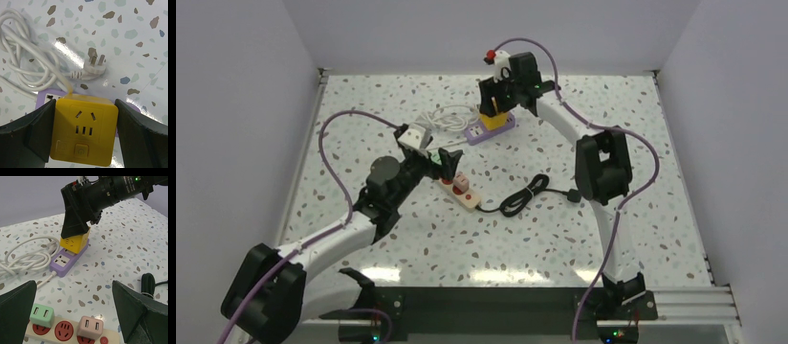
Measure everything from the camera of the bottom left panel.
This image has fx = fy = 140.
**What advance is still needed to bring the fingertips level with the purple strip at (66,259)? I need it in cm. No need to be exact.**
18 cm ahead.

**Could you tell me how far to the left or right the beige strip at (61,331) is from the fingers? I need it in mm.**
Approximately 30 mm left.

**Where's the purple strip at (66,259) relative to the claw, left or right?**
Left, no doubt.

